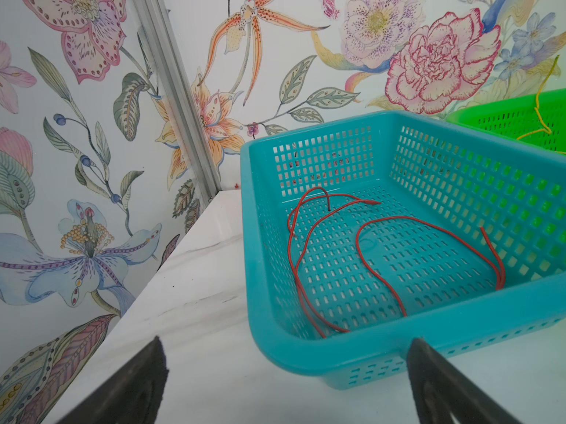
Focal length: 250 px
Prompt: What left-right and up-down translation of the end effector aligns it with the perforated blue basket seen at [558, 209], leaving depth alone?
Response: 8.4 inches right / 0.1 inches up.

Prompt: if the hand moves 2 inches straight ahead, does it still fall short of the perforated blue basket
(yes/no)
Response: Yes.

